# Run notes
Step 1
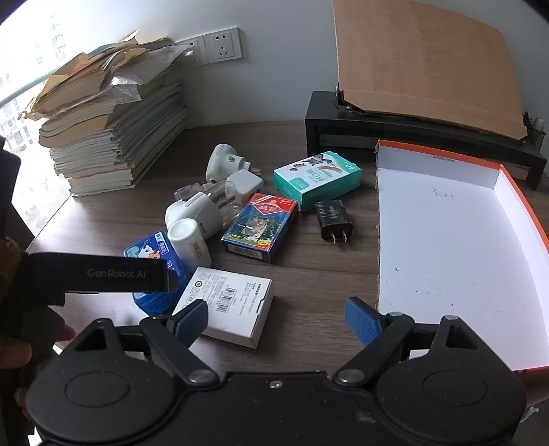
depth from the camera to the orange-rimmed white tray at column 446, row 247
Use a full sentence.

Looking through the camera, the orange-rimmed white tray at column 446, row 247 is about 24.9 cm away.

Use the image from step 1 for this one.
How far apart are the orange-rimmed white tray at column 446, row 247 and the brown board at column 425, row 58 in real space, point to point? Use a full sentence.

Going straight from the orange-rimmed white tray at column 446, row 247 to the brown board at column 425, row 58 covers 33.7 cm.

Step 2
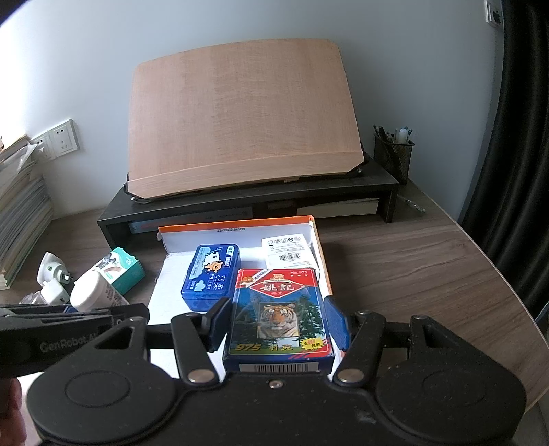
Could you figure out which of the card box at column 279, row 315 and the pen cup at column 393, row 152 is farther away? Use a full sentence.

Depth comparison of the card box at column 279, row 315 and the pen cup at column 393, row 152: the farther is the pen cup.

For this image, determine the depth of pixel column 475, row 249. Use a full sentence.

From the lens, pixel column 475, row 249 is about 34.0 cm away.

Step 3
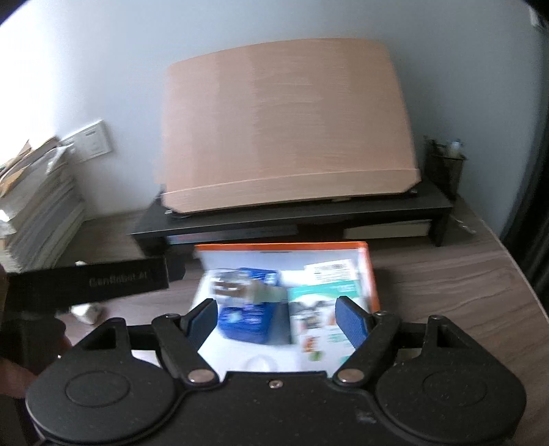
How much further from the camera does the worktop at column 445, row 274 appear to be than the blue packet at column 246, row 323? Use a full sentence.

The depth gap between the blue packet at column 246, row 323 and the farther worktop at column 445, row 274 is 5.1 cm.

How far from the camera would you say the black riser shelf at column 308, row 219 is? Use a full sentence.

The picture puts the black riser shelf at column 308, row 219 at a depth of 33.0 cm.

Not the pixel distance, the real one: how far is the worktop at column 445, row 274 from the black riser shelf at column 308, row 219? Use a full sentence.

Measured in 3D, the distance from the worktop at column 445, row 274 to the black riser shelf at column 308, row 219 is 21.9 cm.

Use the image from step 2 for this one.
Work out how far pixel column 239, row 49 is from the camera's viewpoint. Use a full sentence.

The distance between the lens and pixel column 239, row 49 is 35.8 cm.

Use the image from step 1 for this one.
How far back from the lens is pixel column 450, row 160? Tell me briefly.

The camera depth at pixel column 450, row 160 is 31.8 cm.

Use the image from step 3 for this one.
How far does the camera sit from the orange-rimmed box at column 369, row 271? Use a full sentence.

Judging by eye, the orange-rimmed box at column 369, row 271 is 27.7 cm from the camera.

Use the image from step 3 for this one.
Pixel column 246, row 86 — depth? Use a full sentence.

Relative to the camera, pixel column 246, row 86 sits at a depth of 34.3 cm.

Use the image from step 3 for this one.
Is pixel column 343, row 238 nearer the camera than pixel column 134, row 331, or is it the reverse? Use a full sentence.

When pixel column 343, row 238 and pixel column 134, row 331 are compared by distance to the camera, the closer is pixel column 134, row 331.

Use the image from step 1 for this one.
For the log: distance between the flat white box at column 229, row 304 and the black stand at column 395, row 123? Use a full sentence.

The distance from the flat white box at column 229, row 304 to the black stand at column 395, row 123 is 33.7 cm.

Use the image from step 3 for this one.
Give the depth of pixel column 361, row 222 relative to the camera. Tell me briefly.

Pixel column 361, row 222 is at a depth of 36.7 cm.

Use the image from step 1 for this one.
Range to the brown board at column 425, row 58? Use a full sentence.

Seen from the camera, the brown board at column 425, row 58 lies at a depth of 30.4 cm.

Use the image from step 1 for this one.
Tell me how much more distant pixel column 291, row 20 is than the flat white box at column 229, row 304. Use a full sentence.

The front-to-back separation from the flat white box at column 229, row 304 back to pixel column 291, row 20 is 18.3 cm.

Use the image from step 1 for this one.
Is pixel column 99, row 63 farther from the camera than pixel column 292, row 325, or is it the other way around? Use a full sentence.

Of pixel column 99, row 63 and pixel column 292, row 325, the camera is farther from pixel column 99, row 63.

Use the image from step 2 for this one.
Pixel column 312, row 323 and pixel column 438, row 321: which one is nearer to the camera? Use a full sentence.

Out of pixel column 312, row 323 and pixel column 438, row 321, closest to the camera is pixel column 312, row 323.

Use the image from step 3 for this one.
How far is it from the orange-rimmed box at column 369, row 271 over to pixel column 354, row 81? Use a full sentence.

The vector from the orange-rimmed box at column 369, row 271 to pixel column 354, row 81 has a length of 28.6 cm.

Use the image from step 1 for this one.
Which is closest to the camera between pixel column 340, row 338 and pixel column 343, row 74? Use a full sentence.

Of pixel column 340, row 338 and pixel column 343, row 74, nearest the camera position is pixel column 340, row 338.

